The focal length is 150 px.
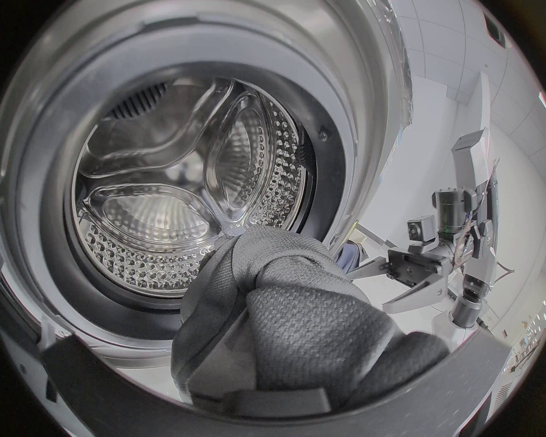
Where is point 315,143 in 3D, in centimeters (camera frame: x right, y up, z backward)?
(4.5, 7.8, -14.3)

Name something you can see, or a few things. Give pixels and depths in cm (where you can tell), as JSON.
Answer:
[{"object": "drum", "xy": [170, 204], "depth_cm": 32.6}, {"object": "garment", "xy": [301, 319]}]

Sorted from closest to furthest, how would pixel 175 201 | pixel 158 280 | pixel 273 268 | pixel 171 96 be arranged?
pixel 273 268, pixel 171 96, pixel 158 280, pixel 175 201

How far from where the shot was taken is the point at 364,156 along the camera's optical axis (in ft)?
0.531

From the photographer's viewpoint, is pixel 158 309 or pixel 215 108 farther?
pixel 215 108

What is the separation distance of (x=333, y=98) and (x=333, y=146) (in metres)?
0.054

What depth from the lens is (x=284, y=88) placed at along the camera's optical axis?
73mm

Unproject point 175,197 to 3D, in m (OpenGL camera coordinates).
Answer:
(-0.240, 0.050, -0.324)

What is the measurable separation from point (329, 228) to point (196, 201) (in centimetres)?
32.7

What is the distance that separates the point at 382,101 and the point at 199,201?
1.353ft

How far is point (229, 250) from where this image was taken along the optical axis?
0.376ft

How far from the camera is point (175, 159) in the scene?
0.266 metres

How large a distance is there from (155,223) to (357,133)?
0.445 m

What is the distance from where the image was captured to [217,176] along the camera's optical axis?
0.356 meters

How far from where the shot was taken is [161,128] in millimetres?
219

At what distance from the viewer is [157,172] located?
0.851ft

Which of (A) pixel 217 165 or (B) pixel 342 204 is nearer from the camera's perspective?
(B) pixel 342 204

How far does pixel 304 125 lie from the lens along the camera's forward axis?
12.5 cm
